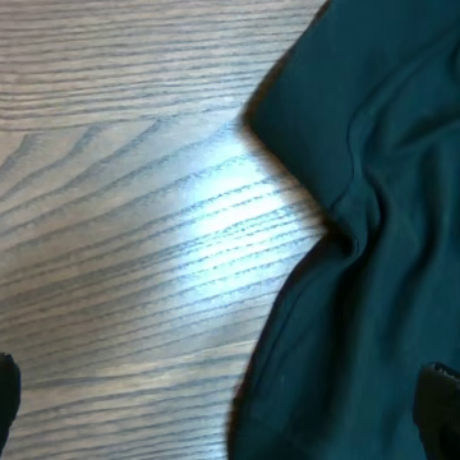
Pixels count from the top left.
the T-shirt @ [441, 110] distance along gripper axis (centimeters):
16.8
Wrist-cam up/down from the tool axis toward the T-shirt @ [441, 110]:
up
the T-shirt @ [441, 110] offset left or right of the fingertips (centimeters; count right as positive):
12.5
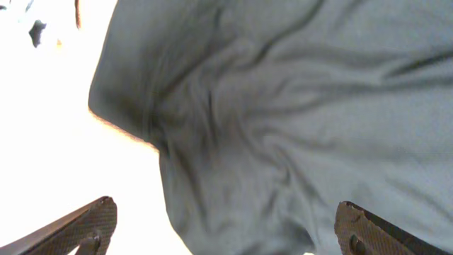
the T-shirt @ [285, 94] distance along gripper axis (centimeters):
17.0
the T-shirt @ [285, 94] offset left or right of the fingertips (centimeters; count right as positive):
6.4
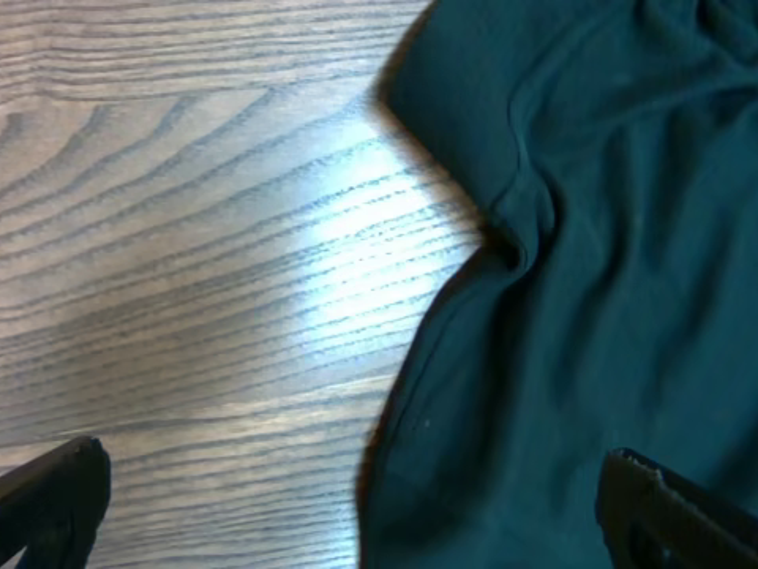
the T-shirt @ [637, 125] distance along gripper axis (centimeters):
15.8
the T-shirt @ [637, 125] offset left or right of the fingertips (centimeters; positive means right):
12.2
